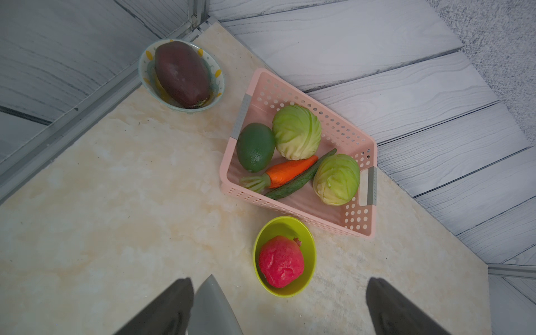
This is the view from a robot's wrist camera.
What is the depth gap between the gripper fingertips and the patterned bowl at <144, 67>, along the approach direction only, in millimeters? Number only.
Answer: 245
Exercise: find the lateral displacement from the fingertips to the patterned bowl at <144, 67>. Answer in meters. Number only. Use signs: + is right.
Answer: -0.186
